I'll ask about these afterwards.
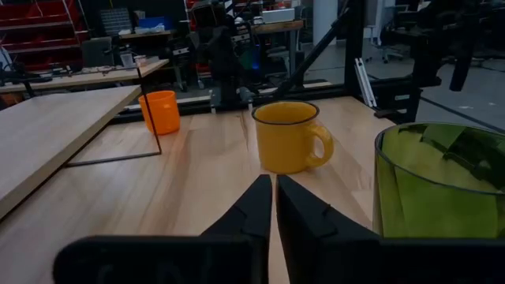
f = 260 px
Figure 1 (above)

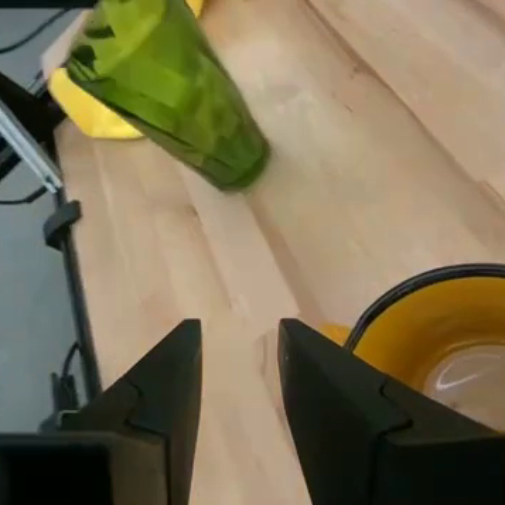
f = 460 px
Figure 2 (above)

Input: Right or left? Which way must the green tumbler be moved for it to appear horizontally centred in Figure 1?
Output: left
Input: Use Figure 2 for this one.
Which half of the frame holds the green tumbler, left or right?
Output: left
